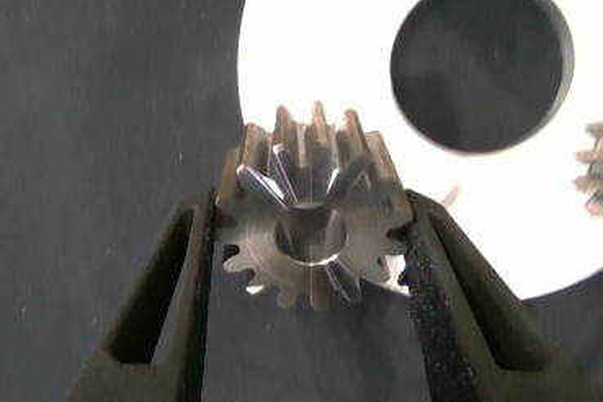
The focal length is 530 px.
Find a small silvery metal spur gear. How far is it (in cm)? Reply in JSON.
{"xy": [314, 206], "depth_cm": 11.5}
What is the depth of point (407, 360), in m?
0.173
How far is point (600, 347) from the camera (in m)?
0.167
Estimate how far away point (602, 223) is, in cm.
14.9
